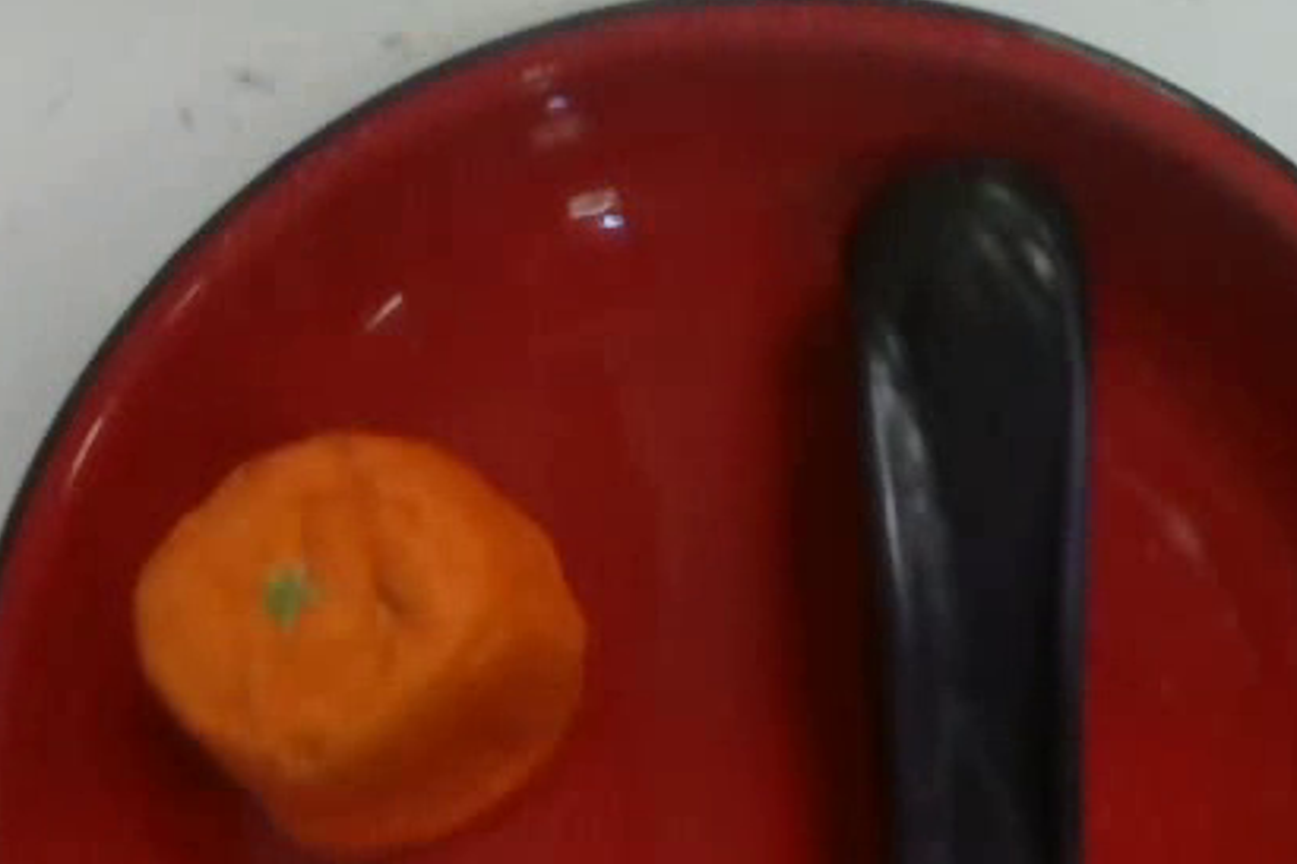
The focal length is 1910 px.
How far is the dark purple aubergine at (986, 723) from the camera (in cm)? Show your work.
Actual size ≈ 3.0 cm
Opposite edges: (885, 726), (1081, 721)
Apparent size = sqrt((1081 - 885)^2 + (726 - 721)^2) = 196 px
Depth = focal length * actual size / apparent size = 1910 * 3.0 / 196 = 29.2 cm
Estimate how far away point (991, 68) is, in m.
0.297
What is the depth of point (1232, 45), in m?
0.318
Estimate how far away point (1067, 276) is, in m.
0.298
